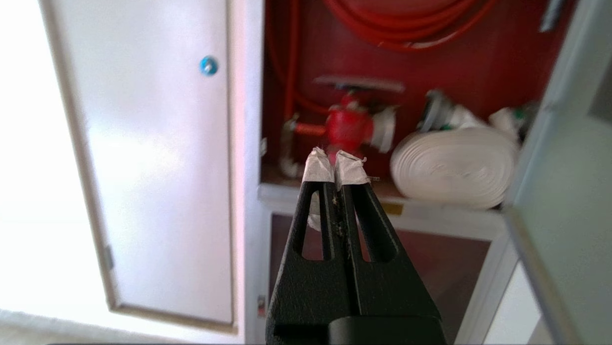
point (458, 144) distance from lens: 29.2 inches
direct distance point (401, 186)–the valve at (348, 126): 7.7 inches
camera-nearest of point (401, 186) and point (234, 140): point (401, 186)
